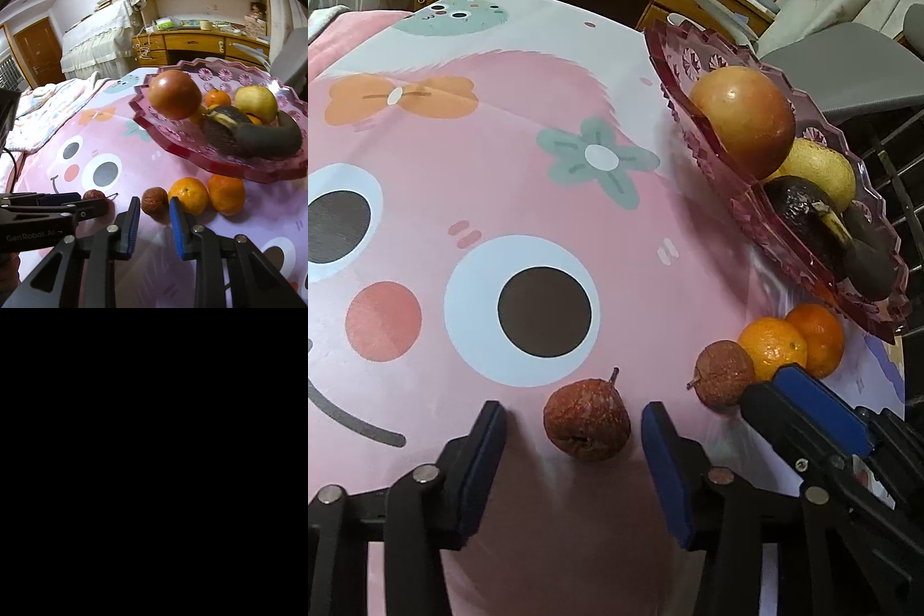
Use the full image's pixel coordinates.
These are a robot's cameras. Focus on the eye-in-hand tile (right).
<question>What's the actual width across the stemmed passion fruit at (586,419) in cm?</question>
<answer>3.0 centimeters</answer>
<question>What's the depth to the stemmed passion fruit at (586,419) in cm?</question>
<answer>11.1 centimeters</answer>
